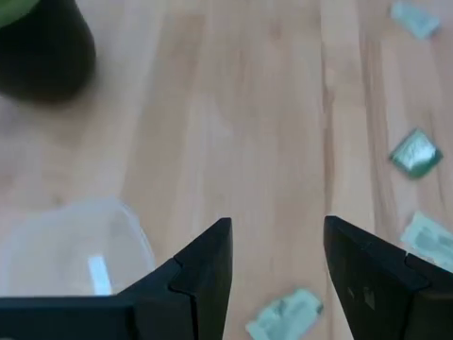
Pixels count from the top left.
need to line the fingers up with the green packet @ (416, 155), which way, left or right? right
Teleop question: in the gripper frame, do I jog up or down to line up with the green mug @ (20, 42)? up
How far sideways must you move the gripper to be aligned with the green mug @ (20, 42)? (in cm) 17.4 centimetres left
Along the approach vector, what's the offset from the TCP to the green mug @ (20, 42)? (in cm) 13.8 centimetres
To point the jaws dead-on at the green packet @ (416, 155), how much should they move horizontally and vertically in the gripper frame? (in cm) 16.0 centimetres right, then 3.3 centimetres down
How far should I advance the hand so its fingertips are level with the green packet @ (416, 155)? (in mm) 200 millimetres
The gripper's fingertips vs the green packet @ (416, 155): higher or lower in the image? lower
